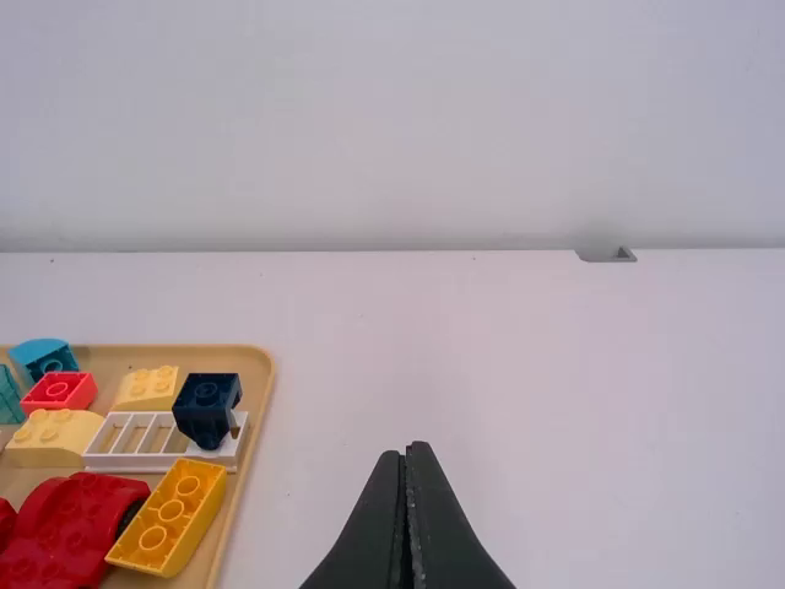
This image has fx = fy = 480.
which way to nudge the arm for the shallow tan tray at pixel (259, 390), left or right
left

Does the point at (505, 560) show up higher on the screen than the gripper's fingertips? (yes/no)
no

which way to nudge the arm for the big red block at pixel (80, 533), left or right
left

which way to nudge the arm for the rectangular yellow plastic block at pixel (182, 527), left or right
left

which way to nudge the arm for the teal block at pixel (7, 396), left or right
left

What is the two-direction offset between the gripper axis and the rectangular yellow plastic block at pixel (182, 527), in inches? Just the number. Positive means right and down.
-4.7, 5.8

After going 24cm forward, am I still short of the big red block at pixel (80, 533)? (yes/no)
no

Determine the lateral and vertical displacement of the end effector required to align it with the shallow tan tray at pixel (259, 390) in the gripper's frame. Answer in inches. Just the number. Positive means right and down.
-4.4, 6.0

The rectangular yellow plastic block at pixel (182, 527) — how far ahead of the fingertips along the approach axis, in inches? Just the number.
4.1

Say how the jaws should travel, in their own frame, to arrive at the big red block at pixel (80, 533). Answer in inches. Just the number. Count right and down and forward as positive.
-6.6, 5.7, 3.9

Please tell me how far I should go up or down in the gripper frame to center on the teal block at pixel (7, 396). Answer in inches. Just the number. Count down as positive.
5.3

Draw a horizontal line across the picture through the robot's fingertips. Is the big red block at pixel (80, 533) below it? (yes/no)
yes

